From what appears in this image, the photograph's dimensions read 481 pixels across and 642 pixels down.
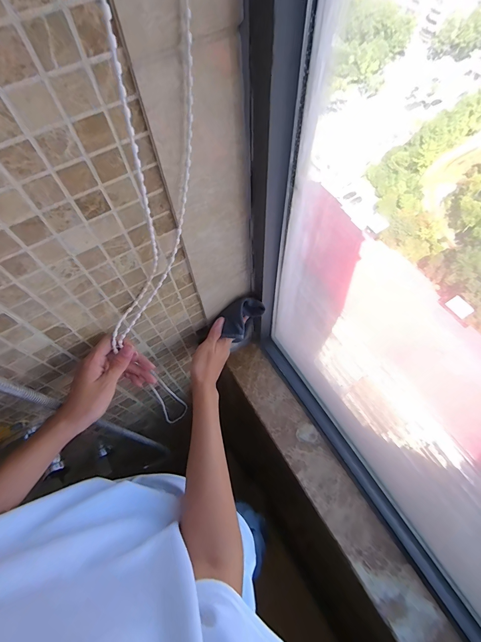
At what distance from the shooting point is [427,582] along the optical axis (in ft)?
1.786

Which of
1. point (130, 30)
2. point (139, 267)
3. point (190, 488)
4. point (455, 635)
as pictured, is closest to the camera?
point (130, 30)

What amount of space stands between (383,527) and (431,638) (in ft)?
0.531

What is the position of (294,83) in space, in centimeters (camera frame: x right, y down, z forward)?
(4.5, -19.8, 26.2)

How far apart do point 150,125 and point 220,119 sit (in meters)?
0.063

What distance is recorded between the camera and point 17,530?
0.333 meters

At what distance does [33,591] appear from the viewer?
0.886ft

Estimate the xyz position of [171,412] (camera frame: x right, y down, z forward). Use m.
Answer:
(-0.198, 0.263, 0.898)

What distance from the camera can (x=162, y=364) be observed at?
0.615m

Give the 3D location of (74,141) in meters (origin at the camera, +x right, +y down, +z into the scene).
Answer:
(-0.125, -0.135, 0.236)

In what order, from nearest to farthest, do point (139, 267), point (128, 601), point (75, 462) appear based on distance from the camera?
point (128, 601) < point (139, 267) < point (75, 462)

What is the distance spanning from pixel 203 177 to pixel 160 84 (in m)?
0.091

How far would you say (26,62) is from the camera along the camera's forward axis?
188mm

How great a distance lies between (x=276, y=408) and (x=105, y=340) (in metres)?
0.405

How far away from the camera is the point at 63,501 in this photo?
0.393m

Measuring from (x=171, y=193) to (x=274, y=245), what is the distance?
0.614 feet

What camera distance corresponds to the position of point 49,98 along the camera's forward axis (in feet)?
0.682

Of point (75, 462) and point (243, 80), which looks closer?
point (243, 80)

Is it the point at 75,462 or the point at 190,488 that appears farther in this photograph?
the point at 75,462

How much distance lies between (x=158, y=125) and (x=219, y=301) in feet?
1.028

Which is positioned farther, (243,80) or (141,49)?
(243,80)

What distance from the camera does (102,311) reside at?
0.399 m

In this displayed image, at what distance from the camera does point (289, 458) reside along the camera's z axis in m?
0.634
